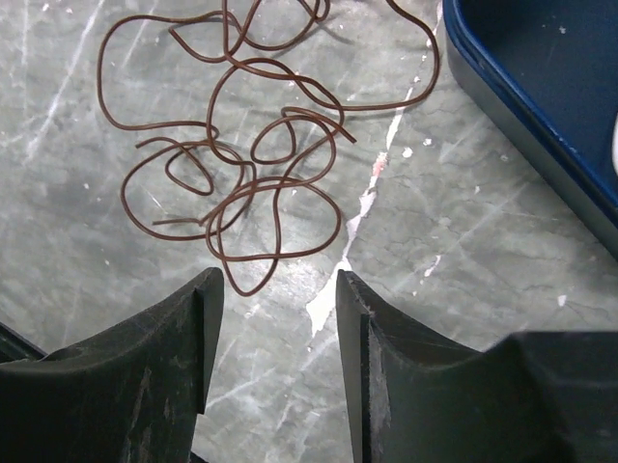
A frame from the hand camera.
How far back from the lens is pixel 542,76? Answer in inches.
=> Approximately 6 in.
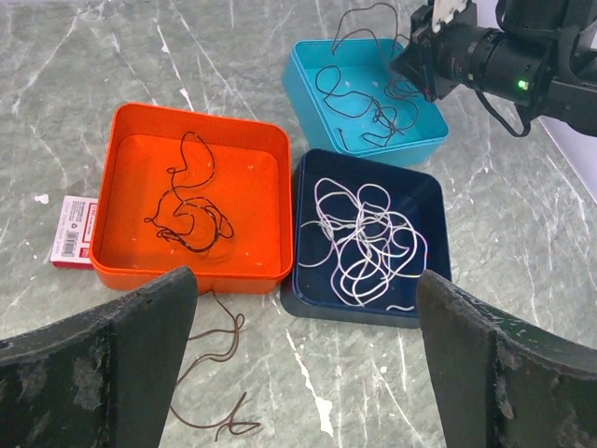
How far back from the lens is pixel 229,427? Answer in inches.
=> Approximately 15 in.
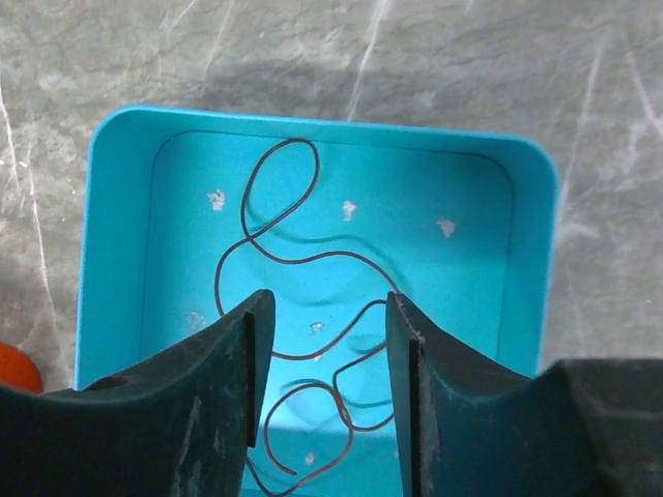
How far back from the lens is pixel 500,265? Answer in inches.
=> Approximately 9 in.
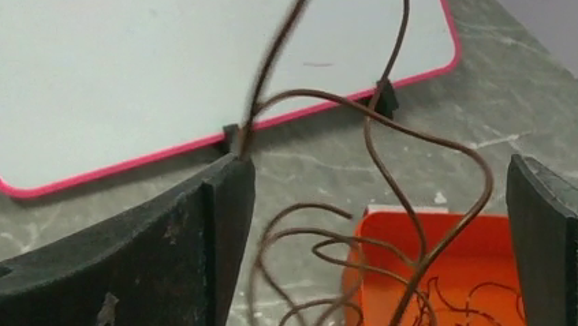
How far back from the lens is pixel 278,292? Answer in inches.
=> Approximately 18 in.
